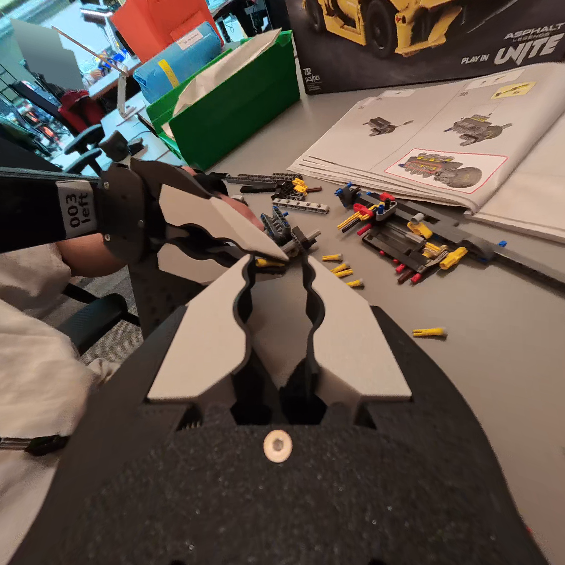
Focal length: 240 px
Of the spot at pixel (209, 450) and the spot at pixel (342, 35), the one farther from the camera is the spot at pixel (342, 35).
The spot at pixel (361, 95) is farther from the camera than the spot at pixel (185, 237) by 22.9 cm.
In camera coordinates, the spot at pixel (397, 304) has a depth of 20.3 cm.
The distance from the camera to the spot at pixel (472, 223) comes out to 21.7 cm.
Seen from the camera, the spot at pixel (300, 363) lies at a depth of 20.5 cm.
